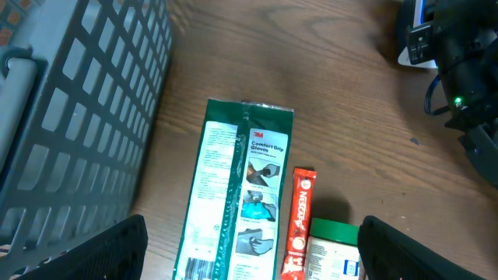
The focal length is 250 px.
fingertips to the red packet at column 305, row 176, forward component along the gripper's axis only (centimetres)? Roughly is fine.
About 25 centimetres.

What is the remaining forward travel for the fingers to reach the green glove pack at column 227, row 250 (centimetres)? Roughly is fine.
That'd be 17 centimetres.

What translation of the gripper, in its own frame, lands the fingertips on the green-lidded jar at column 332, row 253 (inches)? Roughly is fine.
Go 4 inches right, 7 inches down and 5 inches forward.

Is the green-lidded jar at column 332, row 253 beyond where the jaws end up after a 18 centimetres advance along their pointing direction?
no

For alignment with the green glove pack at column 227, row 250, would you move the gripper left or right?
Left, I think.

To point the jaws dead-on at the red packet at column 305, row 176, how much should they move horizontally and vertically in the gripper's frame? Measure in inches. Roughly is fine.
The sideways and vertical offset from the gripper's axis to the red packet at column 305, row 176 is 3 inches right and 6 inches down.

